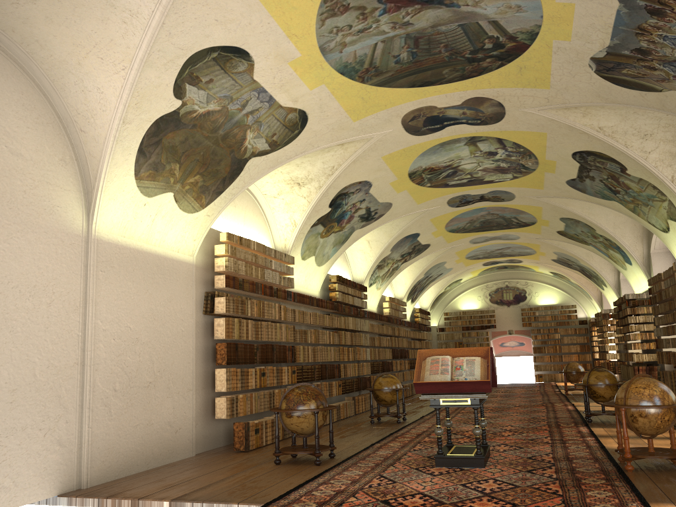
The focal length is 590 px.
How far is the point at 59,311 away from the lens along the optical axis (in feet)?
29.8

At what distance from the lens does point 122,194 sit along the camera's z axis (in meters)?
10.2

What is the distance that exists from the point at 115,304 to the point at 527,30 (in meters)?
8.54

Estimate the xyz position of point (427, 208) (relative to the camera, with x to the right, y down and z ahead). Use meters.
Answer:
(3.29, -2.09, 21.51)

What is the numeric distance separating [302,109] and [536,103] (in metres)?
5.18

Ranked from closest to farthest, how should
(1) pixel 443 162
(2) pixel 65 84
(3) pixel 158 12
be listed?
1. (3) pixel 158 12
2. (2) pixel 65 84
3. (1) pixel 443 162

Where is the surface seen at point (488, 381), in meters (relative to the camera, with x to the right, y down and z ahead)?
(2.41, 1.87, 9.38)

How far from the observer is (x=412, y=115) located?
13.8 metres

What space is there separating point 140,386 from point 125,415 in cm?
62

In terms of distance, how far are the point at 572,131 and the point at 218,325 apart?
372 inches

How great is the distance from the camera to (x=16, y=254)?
8.41 m

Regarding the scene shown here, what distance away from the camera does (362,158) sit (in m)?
15.4

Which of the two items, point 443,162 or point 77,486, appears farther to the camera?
point 443,162

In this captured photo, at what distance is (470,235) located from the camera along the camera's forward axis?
27.5 m

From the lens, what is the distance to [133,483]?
9.44 metres

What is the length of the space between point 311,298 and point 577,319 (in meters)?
26.0

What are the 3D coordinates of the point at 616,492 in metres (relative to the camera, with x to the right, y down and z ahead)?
(3.58, 2.91, 7.52)

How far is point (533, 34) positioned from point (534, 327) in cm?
3120

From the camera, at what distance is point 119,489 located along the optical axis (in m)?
9.01

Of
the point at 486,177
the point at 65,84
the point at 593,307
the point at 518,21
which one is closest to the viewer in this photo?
the point at 65,84

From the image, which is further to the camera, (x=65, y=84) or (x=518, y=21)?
(x=518, y=21)

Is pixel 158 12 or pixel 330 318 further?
pixel 330 318

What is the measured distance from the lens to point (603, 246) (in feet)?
77.2
